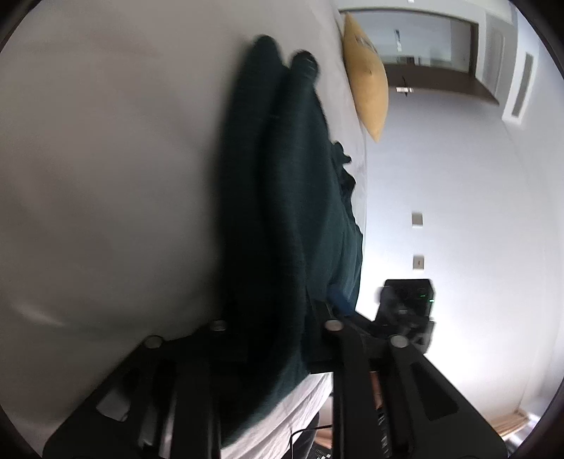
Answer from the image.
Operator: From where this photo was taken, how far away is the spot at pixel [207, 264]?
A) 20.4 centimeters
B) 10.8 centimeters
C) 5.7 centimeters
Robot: B) 10.8 centimeters
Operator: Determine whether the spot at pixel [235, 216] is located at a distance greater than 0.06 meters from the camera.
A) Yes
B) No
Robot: A) Yes
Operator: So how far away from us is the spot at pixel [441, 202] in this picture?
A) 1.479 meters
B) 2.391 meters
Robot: A) 1.479 meters
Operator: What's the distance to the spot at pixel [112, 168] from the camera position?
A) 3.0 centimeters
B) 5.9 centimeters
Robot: B) 5.9 centimeters
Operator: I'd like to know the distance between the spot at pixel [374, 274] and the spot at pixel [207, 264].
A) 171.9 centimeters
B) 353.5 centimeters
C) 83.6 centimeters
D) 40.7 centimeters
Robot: A) 171.9 centimeters
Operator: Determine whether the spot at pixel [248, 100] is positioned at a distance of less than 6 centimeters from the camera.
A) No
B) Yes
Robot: A) No
